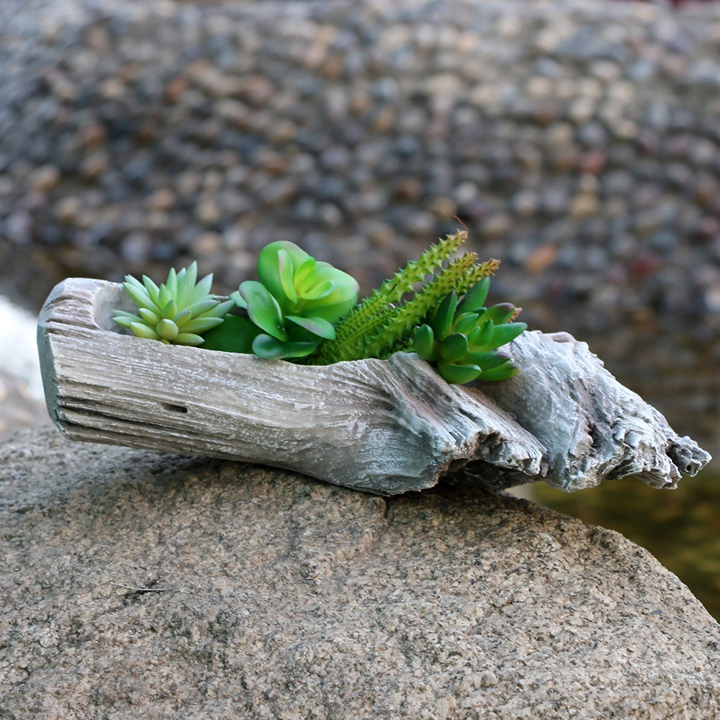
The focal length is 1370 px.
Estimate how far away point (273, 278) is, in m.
0.73
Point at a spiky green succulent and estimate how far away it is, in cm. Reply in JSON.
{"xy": [399, 315], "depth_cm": 72.1}
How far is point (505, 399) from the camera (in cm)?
72.9
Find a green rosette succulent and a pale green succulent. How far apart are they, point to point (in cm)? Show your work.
Green rosette succulent: pixel (294, 301), depth ≈ 72.6 cm
Pale green succulent: pixel (173, 308), depth ≈ 72.1 cm
Offset in the image plane ≈ 6.3 cm
Depth offset = 72.6 - 72.1 = 0.5 cm
Straight-line distance = √(offset in the image plane² + depth offset²) = √(6.3² + 0.5²) = 6.3 cm
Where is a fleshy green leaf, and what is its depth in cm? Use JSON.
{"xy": [280, 348], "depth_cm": 71.2}
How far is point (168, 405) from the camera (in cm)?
70.2
